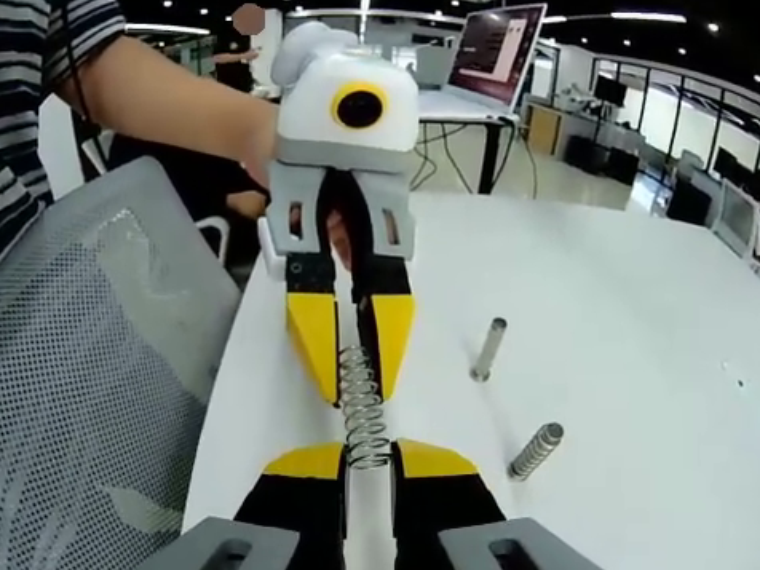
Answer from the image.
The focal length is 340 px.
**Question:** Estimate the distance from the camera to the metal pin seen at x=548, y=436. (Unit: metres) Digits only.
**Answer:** 0.151

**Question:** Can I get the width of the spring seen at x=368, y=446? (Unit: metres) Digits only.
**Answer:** 0.016

